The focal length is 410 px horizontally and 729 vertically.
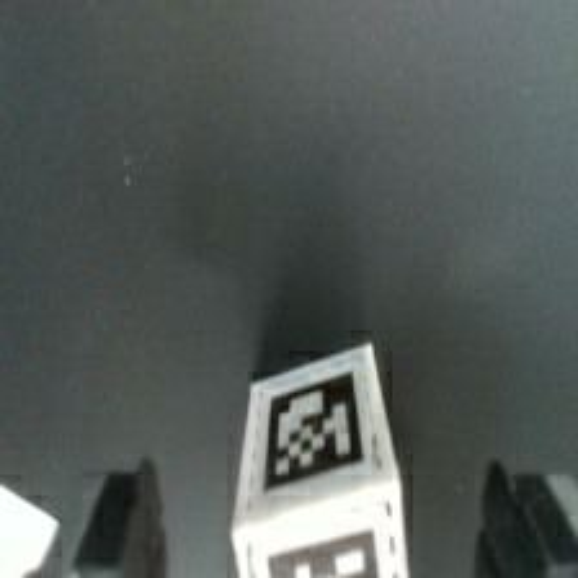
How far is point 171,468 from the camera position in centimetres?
11.0

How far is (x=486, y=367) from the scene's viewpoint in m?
0.102

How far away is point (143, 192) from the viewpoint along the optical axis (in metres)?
0.096

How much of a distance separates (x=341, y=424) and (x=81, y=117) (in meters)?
0.070

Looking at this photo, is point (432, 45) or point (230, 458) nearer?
point (432, 45)

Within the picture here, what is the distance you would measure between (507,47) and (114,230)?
92mm

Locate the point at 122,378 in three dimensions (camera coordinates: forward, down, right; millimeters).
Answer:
(105, 13, -44)

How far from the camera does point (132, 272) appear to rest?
0.326 feet

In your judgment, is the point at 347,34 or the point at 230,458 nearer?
the point at 347,34

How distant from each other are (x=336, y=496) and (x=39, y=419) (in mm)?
82

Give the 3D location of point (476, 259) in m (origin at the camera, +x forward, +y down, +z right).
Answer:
(0.097, -0.003, 0.043)

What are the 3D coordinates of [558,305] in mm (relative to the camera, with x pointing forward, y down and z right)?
(99, 3, 64)

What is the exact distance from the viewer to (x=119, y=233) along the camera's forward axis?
0.098 metres

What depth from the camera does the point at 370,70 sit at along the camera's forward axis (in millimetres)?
90

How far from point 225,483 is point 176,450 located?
0.046 feet

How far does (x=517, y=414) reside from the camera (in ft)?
0.343

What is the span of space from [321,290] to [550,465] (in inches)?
2.63

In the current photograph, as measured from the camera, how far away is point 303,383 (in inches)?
3.89

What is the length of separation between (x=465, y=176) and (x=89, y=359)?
0.312 ft

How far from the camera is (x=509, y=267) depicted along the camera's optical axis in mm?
97
